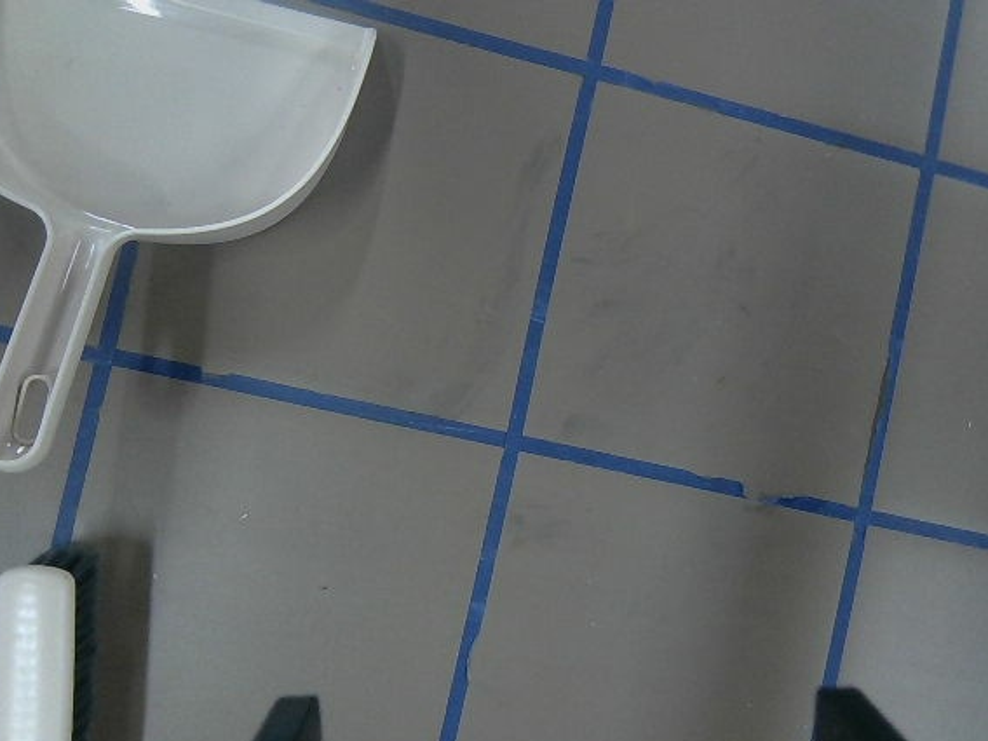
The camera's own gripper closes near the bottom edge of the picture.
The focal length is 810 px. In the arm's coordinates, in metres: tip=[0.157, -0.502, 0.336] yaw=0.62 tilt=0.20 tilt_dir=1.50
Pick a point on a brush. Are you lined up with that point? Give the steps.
Brush: pixel (32, 700)
Going straight down, the gripper lands at: (456, 549)
Error right in the image ≈ -0.221 m
Error up in the image ≈ -0.067 m
Image right, in the arm's axes = (cos(yaw), sin(yaw)) = (cos(0.62), sin(0.62)) = (0.814, 0.581)
Image up, in the arm's axes = (-sin(yaw), cos(yaw)) = (-0.581, 0.814)
Move = error right × image right + error up × image up = -0.221 × (0.814, 0.581) + (-0.067) × (-0.581, 0.814) = (-0.141, -0.183) m
Target = tip + move = (0.157, -0.502) + (-0.141, -0.183) = (0.016, -0.685) m
Distance to move = √((-0.141)² + (-0.183)²) = 0.231 m
Lined up (within 0.02 m)? 0.231 ≥ 0.02, so no
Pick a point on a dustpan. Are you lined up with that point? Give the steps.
Dustpan: pixel (155, 122)
Going straight down, the gripper lands at: (456, 549)
Error right in the image ≈ -0.174 m
Error up in the image ≈ 0.252 m
Image right, in the arm's axes = (cos(yaw), sin(yaw)) = (cos(0.62), sin(0.62)) = (0.814, 0.581)
Image up, in the arm's axes = (-sin(yaw), cos(yaw)) = (-0.581, 0.814)
Move = error right × image right + error up × image up = -0.174 × (0.814, 0.581) + 0.252 × (-0.581, 0.814) = (-0.288, 0.104) m
Target = tip + move = (0.157, -0.502) + (-0.288, 0.104) = (-0.131, -0.398) m
Distance to move = √((-0.288)² + 0.104²) = 0.306 m
Lined up (within 0.02 m)? 0.306 ≥ 0.02, so no
